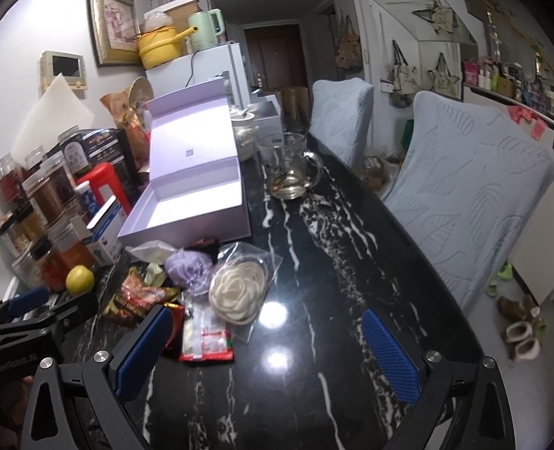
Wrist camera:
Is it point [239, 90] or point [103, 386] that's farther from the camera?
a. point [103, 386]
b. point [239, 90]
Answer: b.
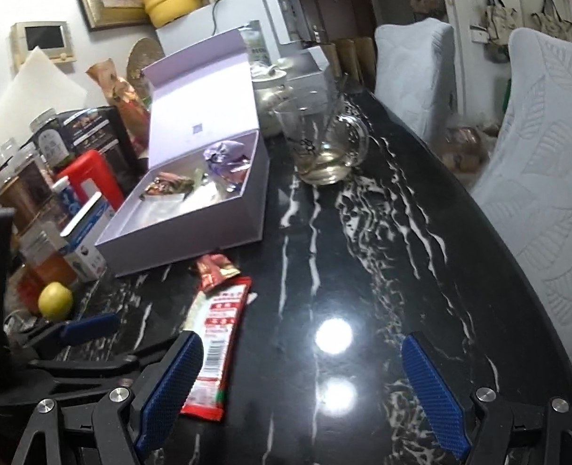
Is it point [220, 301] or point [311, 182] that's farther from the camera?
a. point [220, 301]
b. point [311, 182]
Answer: b.
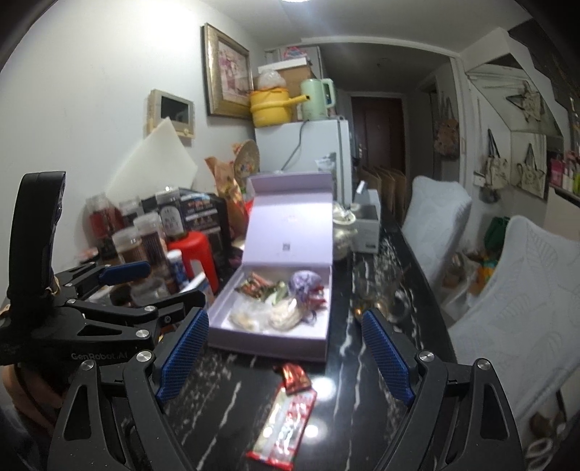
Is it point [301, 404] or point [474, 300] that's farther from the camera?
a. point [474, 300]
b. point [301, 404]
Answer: a.
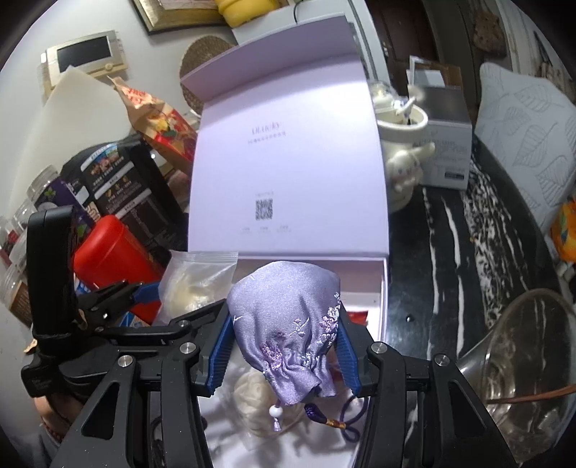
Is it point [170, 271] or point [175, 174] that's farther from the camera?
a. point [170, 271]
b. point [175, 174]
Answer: b.
